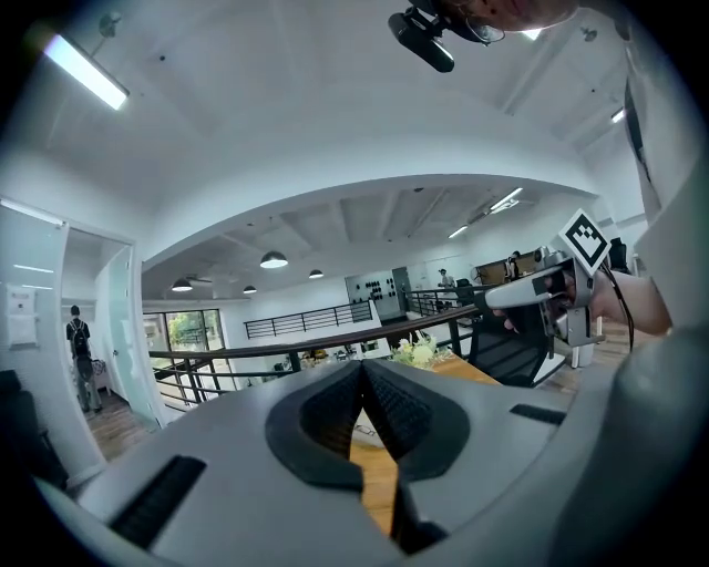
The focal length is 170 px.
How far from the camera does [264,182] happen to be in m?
1.023

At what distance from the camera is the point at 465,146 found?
1007 mm

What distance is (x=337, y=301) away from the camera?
527.8 cm

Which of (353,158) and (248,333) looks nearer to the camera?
(353,158)

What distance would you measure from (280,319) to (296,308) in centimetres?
63.0

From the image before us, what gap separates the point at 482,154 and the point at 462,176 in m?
0.427

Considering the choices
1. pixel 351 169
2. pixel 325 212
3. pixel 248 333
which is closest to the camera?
pixel 351 169

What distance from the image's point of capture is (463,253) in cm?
566.5

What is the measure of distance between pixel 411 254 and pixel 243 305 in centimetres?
592.0

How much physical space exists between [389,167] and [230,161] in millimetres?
1339

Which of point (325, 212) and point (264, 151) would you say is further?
point (325, 212)

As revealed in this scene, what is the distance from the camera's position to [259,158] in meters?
1.048

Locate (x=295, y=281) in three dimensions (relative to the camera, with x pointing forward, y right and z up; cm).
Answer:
(516.9, -196.8, -2.8)

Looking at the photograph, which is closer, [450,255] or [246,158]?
[246,158]

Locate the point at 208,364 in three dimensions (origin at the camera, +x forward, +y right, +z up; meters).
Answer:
(3.142, -3.741, -2.132)

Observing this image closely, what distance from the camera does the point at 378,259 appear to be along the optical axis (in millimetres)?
5480

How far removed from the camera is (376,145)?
1013mm

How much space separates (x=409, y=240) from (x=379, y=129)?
4887mm

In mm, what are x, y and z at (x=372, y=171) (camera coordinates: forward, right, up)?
(1002, 108, 739)

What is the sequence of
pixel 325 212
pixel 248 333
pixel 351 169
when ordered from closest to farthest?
pixel 351 169
pixel 325 212
pixel 248 333

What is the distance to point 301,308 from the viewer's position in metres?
5.139

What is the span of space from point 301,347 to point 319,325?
425.0 cm

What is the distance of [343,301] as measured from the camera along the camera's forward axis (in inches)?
208.42
